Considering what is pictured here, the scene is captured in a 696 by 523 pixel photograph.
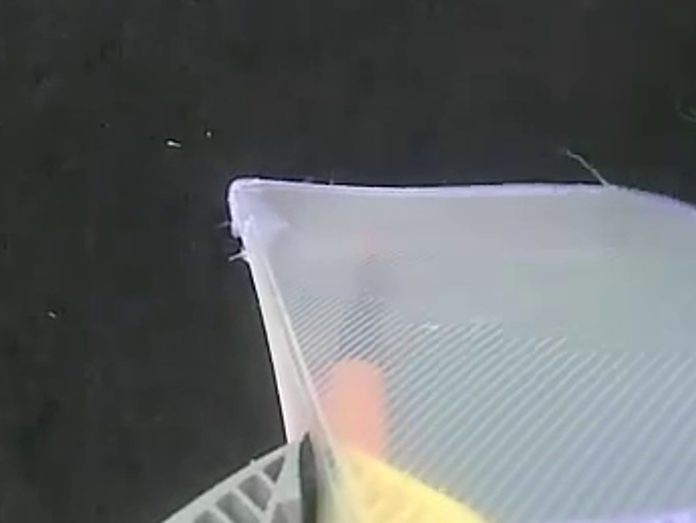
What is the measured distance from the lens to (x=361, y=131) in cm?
28.7

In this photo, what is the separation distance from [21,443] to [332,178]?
0.122 m

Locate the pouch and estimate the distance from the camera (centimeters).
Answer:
[640,371], 22.4 centimeters

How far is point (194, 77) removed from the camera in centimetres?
28.3

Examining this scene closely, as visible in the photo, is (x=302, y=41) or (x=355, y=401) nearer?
(x=355, y=401)

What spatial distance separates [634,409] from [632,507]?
0.033 metres

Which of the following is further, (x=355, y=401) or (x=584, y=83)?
(x=584, y=83)

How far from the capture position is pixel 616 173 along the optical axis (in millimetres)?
293

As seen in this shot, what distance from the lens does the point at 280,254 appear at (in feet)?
0.838

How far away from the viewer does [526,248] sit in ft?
0.864

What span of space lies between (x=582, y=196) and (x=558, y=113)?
0.091 ft

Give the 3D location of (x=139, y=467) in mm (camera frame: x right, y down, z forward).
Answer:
(-63, 62, 279)

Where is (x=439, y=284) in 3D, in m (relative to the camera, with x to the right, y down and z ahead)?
(0.025, 0.006, 0.247)

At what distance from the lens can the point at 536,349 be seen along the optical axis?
22.9cm

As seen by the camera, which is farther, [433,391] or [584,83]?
[584,83]

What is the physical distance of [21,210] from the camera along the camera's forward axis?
0.278m

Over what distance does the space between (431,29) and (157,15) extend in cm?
8.2

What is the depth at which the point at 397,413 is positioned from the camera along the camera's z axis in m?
0.205
